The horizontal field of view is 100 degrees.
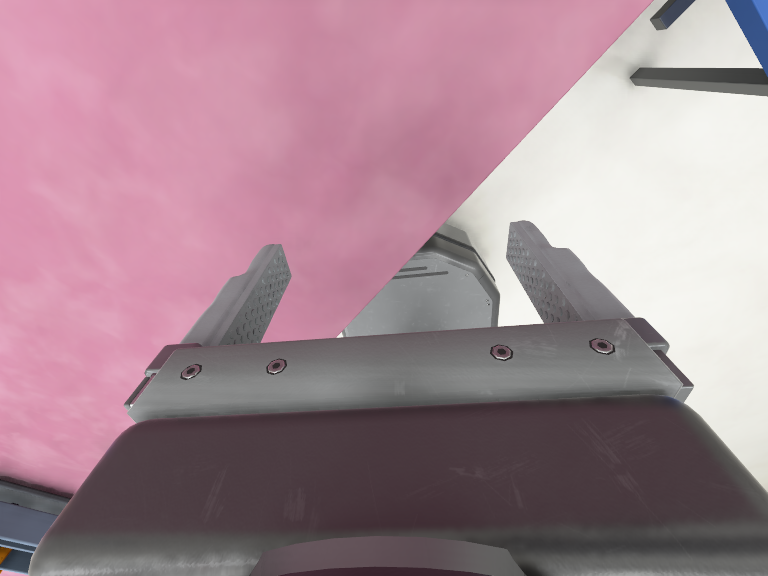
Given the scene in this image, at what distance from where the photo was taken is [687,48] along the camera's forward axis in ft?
2.69

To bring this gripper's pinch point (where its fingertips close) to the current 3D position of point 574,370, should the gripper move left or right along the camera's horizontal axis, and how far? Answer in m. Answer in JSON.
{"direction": "right", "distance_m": 0.033}

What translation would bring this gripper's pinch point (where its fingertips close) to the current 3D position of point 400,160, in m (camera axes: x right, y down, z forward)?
(0.004, -0.052, 0.017)

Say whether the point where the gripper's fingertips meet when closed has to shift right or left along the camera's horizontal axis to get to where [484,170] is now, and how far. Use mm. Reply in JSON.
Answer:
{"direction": "right", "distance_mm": 52}

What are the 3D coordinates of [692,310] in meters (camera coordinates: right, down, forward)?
(1.227, 0.089, 1.284)

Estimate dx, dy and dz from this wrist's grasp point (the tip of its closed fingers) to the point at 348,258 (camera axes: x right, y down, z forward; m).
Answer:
(-0.029, -0.001, 0.054)

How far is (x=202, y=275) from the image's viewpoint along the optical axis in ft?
0.75

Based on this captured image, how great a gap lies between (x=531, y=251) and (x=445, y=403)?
8.8 cm

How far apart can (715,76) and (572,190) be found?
1.351 feet

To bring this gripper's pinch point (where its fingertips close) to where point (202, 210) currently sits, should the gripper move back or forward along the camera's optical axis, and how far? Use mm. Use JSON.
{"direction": "forward", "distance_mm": 37}

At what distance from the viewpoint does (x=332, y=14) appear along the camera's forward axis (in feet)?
0.48

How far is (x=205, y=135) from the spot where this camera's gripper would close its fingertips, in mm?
121

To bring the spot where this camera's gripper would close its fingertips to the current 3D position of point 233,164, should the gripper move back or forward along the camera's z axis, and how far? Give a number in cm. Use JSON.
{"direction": "forward", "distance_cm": 2.1}

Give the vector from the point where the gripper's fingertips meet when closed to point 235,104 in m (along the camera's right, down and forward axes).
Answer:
(-0.082, -0.076, 0.004)

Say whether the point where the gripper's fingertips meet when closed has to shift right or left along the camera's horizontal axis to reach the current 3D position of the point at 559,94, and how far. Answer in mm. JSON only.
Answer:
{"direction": "right", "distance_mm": 82}

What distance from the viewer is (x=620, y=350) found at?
6.7 cm

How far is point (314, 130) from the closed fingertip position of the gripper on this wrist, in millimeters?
78

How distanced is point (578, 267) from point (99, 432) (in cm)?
46.8

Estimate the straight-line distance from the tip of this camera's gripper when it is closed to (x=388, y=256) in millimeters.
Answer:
52

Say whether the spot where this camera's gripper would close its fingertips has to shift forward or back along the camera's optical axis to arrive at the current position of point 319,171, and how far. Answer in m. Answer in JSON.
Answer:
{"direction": "forward", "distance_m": 0.022}
